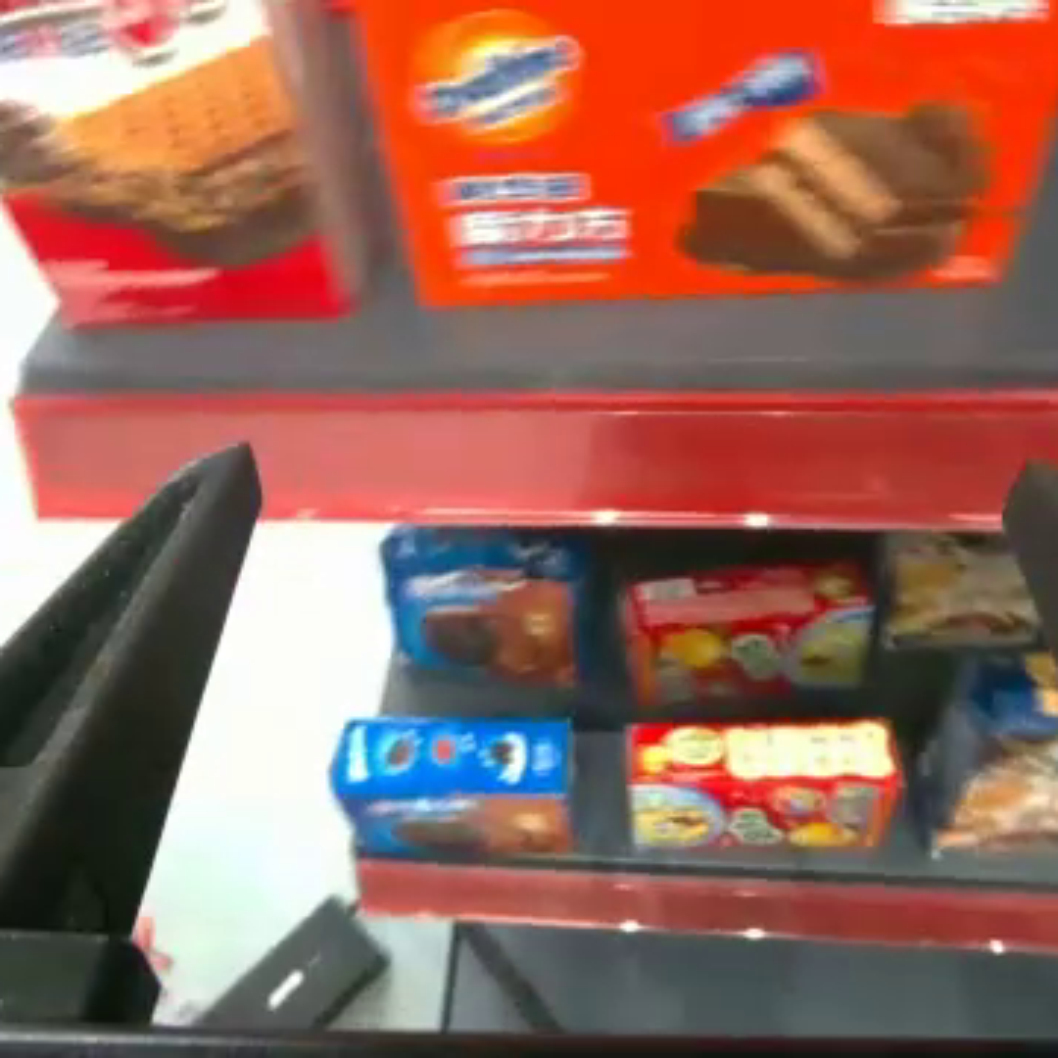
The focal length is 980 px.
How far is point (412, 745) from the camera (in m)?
0.552
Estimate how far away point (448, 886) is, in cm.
59.4
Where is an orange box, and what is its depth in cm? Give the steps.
Pixel: (718, 148)
Edge pixels: (386, 154), (1044, 154)
Size in the image = 1044 - 386 = 658 px
Real size ≈ 16.7 cm
Distance = focal length * real size / size in the image = 980 * 16.7 / 658 = 24.9 cm
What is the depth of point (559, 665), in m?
0.621
